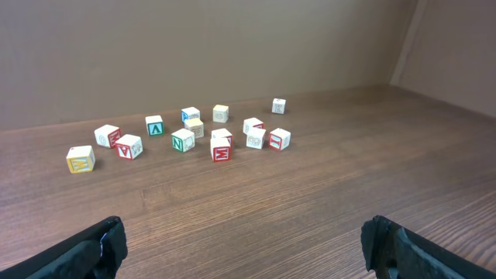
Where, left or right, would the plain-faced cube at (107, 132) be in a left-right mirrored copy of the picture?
right
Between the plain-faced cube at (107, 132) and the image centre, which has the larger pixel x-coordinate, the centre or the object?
the centre
